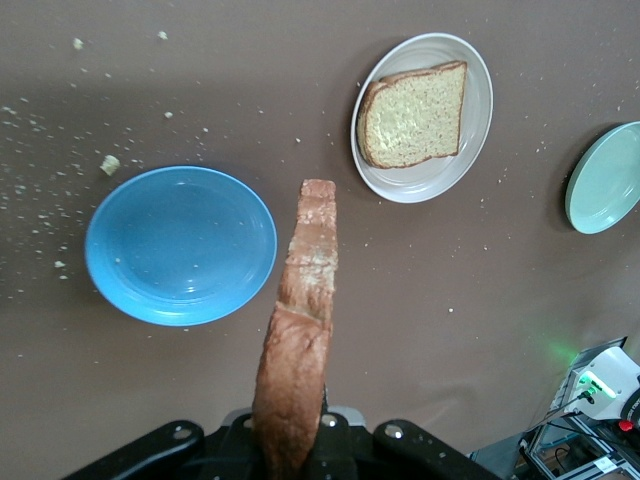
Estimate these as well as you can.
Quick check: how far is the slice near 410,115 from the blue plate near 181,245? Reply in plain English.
The distance separating the slice near 410,115 and the blue plate near 181,245 is roughly 11.9 inches.
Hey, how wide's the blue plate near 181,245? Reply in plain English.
For the blue plate near 181,245, the width is 7.7 inches.
